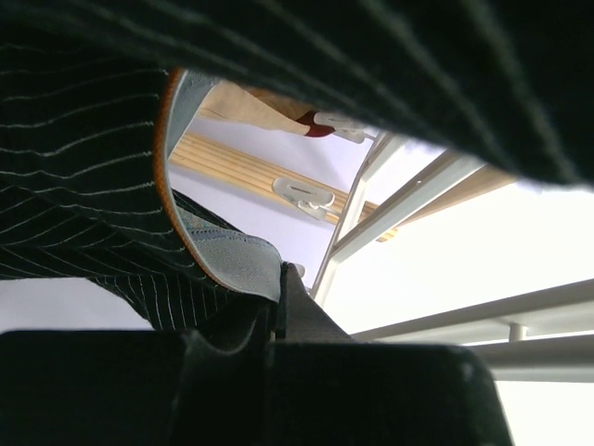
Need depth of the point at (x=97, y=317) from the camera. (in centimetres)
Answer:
Approximately 54.6 cm
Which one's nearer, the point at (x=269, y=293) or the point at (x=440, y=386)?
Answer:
The point at (x=440, y=386)
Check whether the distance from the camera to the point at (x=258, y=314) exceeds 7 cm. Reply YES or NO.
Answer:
YES
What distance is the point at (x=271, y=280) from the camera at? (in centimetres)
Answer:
Approximately 11.7 cm
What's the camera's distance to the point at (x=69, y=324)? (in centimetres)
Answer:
Approximately 53.7 cm
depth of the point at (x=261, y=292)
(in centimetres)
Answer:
Approximately 10.6 cm
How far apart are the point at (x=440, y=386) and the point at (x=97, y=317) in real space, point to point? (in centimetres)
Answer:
Approximately 61.5 cm
